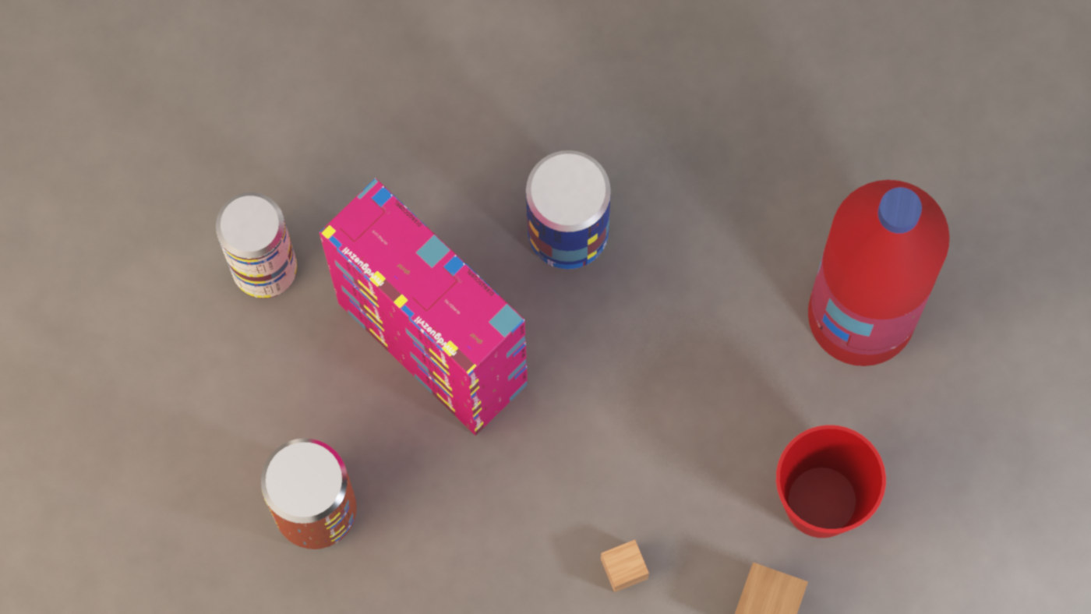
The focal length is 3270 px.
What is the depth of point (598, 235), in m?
2.59
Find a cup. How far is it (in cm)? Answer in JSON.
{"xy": [830, 480], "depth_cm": 260.5}
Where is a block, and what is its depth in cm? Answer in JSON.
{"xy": [624, 566], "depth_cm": 256.4}
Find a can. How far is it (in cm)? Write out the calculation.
Location: (256, 245)
Edges: (225, 257), (288, 233)
Apparent size = √((288 − 225)² + (257 − 233)²) = 67 px
True size ≈ 5.2 cm
Depth = focal length × true size / apparent size = 3270 × 5.2 / 67 = 253.8 cm
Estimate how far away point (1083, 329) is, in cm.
263.9
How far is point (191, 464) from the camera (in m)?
2.62
